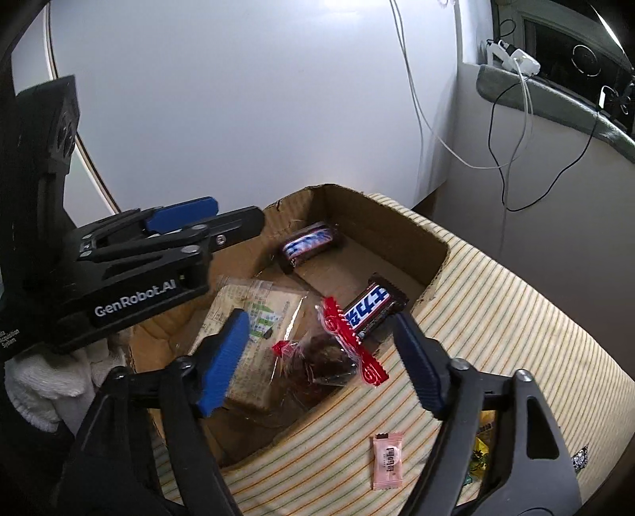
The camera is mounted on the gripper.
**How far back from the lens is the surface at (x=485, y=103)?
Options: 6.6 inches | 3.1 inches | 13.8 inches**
13.8 inches

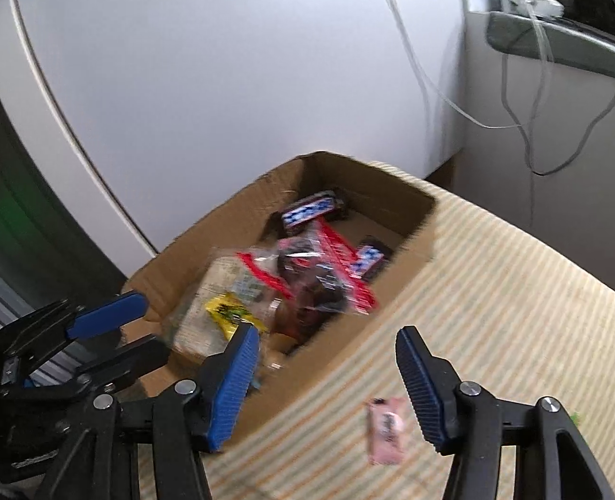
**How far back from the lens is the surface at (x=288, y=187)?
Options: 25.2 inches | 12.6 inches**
12.6 inches

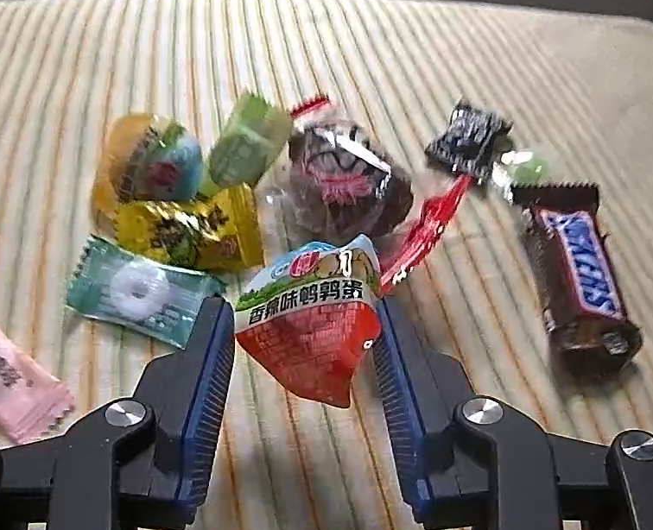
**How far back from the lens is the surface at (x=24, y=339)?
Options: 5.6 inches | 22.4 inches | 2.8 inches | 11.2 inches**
5.6 inches

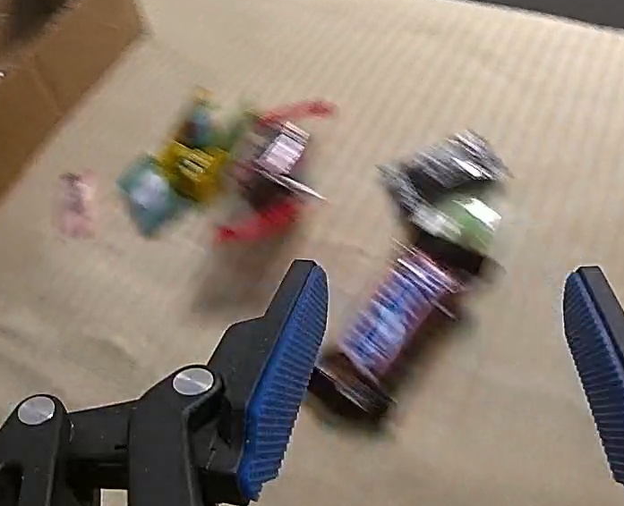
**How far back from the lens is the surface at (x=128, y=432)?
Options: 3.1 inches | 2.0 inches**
3.1 inches

